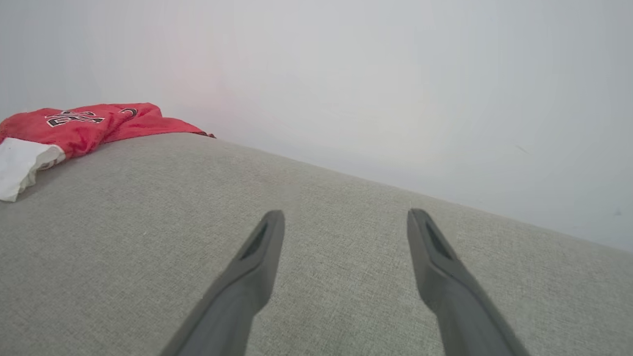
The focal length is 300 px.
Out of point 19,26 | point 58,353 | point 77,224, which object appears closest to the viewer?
point 58,353

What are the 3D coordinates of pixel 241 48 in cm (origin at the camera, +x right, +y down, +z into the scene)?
(-13.1, -22.7, 52.4)

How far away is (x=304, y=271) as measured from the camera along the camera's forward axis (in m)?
0.23

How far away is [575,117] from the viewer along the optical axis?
1.140 feet

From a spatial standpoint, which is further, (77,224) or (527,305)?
(77,224)

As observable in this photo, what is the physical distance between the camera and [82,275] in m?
0.24

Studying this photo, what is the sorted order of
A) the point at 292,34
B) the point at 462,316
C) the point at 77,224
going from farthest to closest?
the point at 292,34 > the point at 77,224 > the point at 462,316

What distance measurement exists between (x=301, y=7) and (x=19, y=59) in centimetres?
83.6

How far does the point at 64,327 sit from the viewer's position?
20.6cm

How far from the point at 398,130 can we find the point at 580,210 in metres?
0.29

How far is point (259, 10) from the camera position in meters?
0.47

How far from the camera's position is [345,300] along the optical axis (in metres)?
0.21

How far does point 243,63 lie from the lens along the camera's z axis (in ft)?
1.77

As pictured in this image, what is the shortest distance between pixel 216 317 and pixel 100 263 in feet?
0.78

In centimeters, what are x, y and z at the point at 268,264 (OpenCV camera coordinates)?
(-1.3, 2.4, 8.6)

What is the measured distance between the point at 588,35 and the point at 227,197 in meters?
0.43

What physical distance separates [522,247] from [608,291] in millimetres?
66

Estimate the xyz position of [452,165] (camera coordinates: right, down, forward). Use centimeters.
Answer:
(21.3, -2.0, 46.0)

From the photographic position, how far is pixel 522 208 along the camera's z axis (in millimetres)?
443

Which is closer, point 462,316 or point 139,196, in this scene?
point 462,316

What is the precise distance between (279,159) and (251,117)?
0.25 m

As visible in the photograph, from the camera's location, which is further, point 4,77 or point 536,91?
point 4,77

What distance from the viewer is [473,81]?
38.3cm
